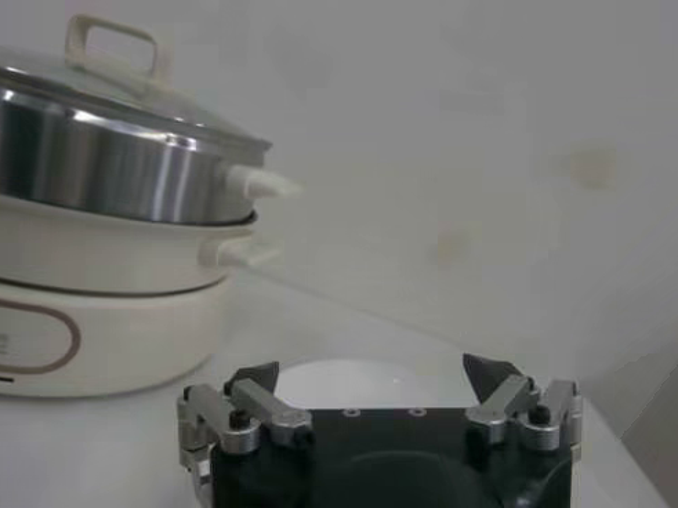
**How much distance separates the camera from the steamer at (58, 164) (centimetres)?**
Approximately 28.6 centimeters

**how far away is point (651, 376) from the camera in this shot
Use centimetres.**
Approximately 67.6 centimeters

**point (171, 108) further than 20 centimeters from cam**
Yes

**Estimate the camera's range to point (4, 308). Use centimetres.**
Approximately 30.7 centimeters

**Depth-wise, point (358, 113) or point (78, 447): which comes first?**
Point (78, 447)

**What's the distance to point (642, 144) from the camera position (centimetres)?**
Approximately 63.0 centimeters

**Please report the distance between the lens and point (575, 35). Use centimetres.**
Approximately 63.0 centimeters

